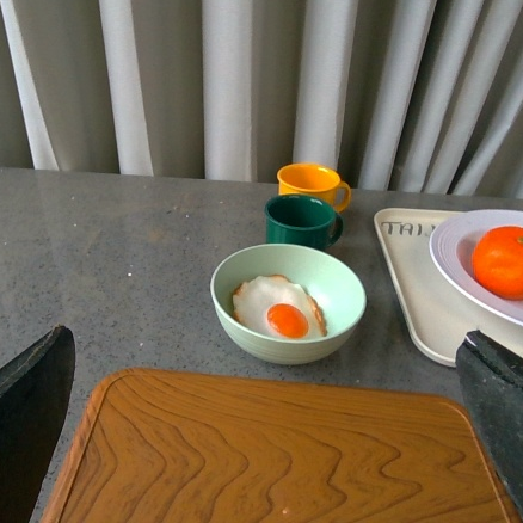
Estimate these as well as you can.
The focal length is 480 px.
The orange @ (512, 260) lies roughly 447 millimetres from the fingertips.
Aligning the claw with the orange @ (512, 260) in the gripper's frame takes 275 millimetres right and 173 millimetres down.
